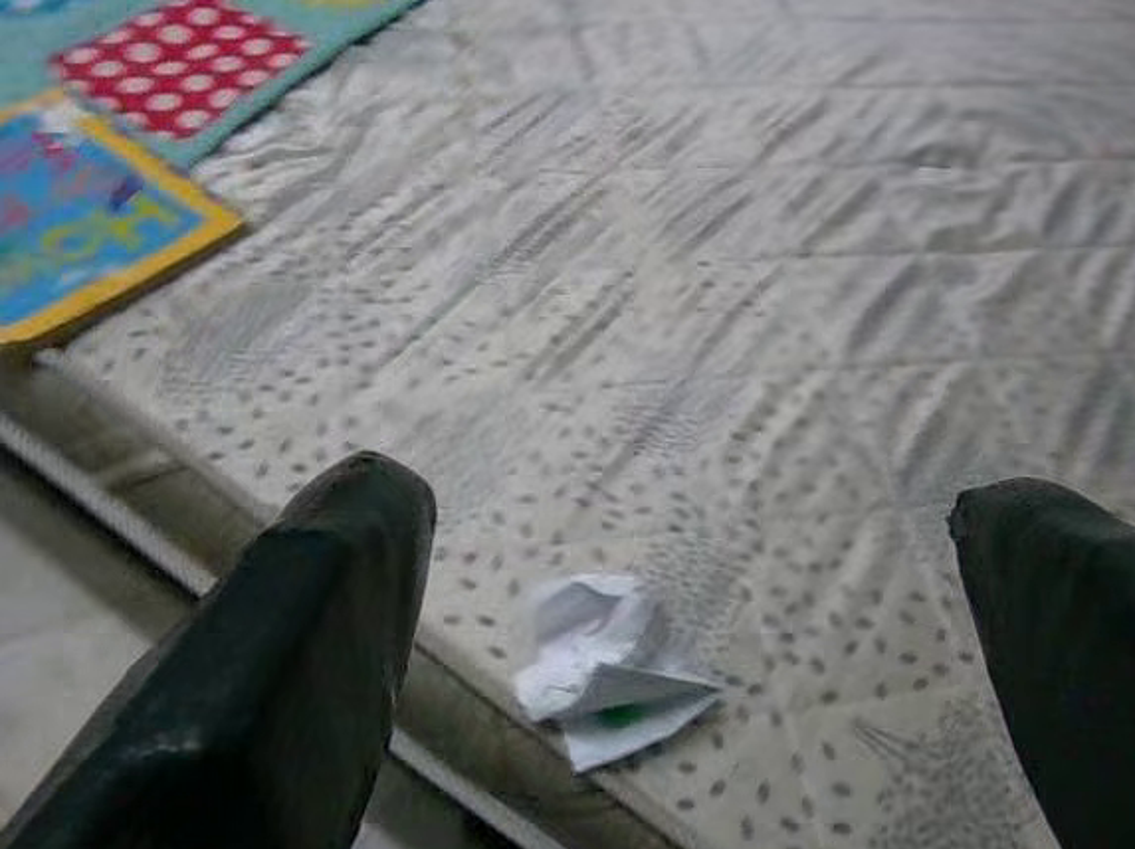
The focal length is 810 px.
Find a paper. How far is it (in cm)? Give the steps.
Pixel: (609, 673)
Opposite edges: (541, 588), (652, 742)
Size in the image = sqrt((652 - 541)^2 + (742 - 588)^2) = 190 px
Actual size ≈ 8.8 cm
Depth = focal length * actual size / size in the image = 810 * 8.8 / 190 = 37.5 cm
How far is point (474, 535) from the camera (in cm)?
42.9
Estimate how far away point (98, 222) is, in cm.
51.7
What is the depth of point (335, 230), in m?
0.541
